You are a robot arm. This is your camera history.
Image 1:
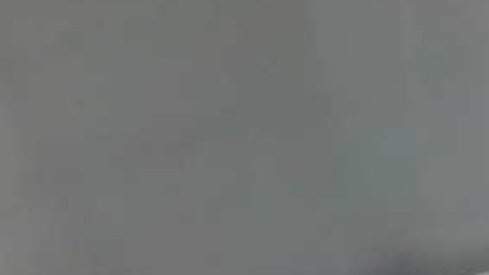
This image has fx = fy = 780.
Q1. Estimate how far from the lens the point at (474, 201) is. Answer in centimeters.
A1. Roughly 60.2 cm.

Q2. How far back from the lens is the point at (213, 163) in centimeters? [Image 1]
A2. Roughly 59.4 cm.

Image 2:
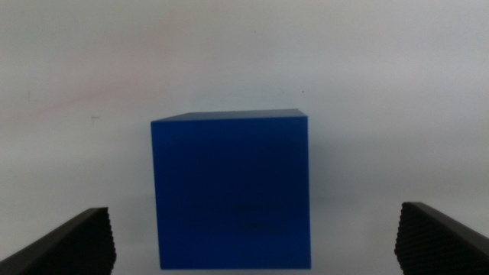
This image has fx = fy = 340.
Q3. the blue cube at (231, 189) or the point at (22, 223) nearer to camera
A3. The blue cube at (231, 189).

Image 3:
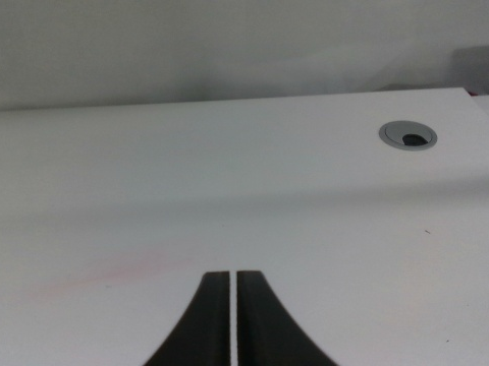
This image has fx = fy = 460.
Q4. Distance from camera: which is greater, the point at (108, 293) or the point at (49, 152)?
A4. The point at (49, 152).

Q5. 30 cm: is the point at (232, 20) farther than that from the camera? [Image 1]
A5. Yes.

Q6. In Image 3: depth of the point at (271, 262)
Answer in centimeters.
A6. Roughly 35.6 cm.

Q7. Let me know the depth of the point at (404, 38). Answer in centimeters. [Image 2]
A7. Roughly 14.8 cm.

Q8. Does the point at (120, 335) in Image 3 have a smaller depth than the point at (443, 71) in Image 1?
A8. Yes.

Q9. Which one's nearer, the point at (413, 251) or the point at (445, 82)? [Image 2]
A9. The point at (413, 251).

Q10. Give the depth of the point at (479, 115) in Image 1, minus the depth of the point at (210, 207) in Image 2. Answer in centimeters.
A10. 47.1 cm.

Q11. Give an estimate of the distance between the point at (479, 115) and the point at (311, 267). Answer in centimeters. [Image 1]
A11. Roughly 17.8 cm.

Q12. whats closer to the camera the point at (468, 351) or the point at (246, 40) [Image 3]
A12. The point at (468, 351).

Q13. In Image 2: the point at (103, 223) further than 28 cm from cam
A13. No.

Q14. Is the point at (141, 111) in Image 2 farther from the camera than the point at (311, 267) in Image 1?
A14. No.

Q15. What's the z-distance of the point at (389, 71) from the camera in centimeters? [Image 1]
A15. Roughly 57.3 cm.

